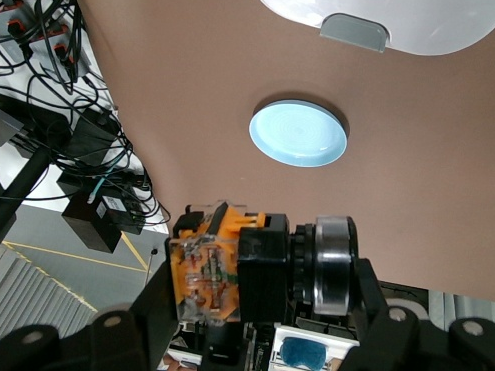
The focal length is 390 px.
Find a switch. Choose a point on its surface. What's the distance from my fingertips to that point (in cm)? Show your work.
Where the fingertips would meet: pixel (265, 273), depth ≈ 16.4 cm
Switch: pixel (209, 276), depth ≈ 13.5 cm
Ahead = object depth - fingertip depth = 13.5 - 16.4 = -2.9 cm
Right of the fingertips ≈ -1.8 cm
Down from the fingertips ≈ -0.9 cm
Total distance = √(ahead² + right² + down²) = √((-2.9)² + (-1.8)² + (-0.9)²) = 3.5 cm
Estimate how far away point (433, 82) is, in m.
0.59
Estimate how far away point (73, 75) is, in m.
0.67
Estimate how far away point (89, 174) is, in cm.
96.4
